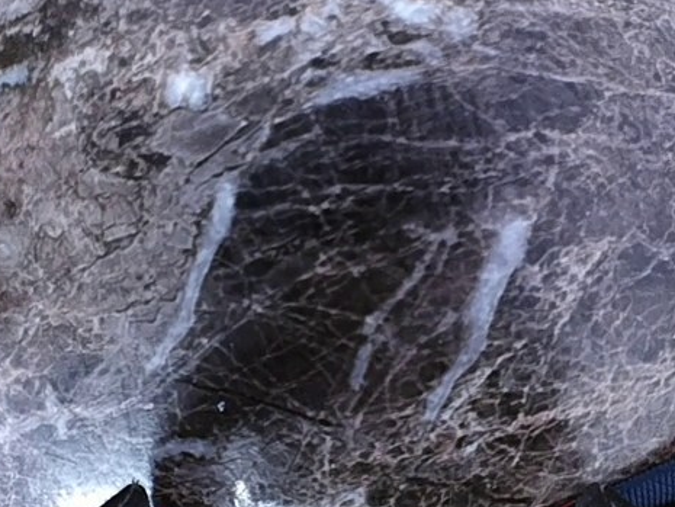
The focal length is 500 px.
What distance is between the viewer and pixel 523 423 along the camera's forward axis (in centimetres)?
9.0

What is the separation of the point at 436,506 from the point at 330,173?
7.0cm

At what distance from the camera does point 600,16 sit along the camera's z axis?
3.13 inches

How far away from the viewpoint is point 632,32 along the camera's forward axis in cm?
7.9

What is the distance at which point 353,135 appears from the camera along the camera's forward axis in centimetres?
8.6

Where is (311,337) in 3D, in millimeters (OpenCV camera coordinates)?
(-5, 15, 90)

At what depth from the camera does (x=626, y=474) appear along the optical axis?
0.090 meters

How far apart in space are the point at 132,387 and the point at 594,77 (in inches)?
4.32

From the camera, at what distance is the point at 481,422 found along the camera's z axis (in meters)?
0.090

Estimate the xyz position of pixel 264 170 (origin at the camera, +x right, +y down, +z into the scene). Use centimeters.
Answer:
(-1.3, -1.5, 8.7)

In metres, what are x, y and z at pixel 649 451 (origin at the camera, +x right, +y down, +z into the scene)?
(0.069, 0.043, 0.089)

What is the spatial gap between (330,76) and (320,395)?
5.9 cm

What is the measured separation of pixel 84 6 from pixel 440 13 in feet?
0.235

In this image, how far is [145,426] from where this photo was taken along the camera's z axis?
0.312ft

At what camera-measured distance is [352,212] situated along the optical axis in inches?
3.44

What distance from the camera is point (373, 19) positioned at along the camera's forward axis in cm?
8.3

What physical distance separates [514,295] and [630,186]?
31 mm

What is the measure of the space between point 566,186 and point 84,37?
9.9 centimetres
